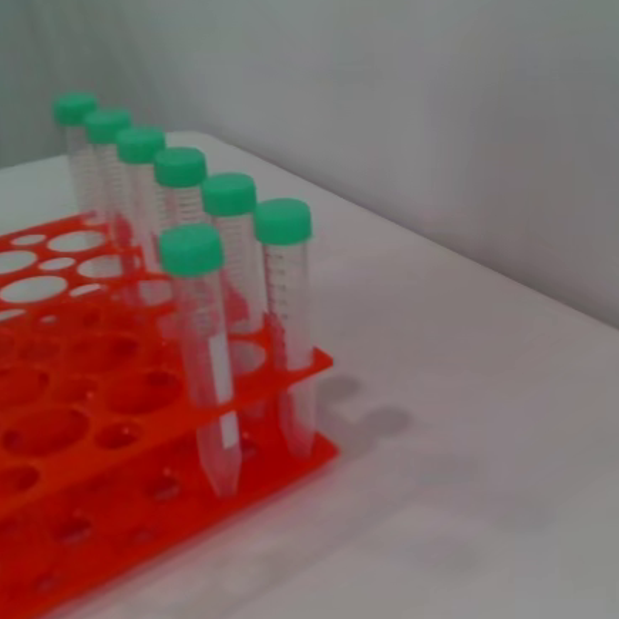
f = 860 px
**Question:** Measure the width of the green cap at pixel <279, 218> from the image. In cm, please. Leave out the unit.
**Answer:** 2.0

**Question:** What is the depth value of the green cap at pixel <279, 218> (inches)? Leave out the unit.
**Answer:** 11.8

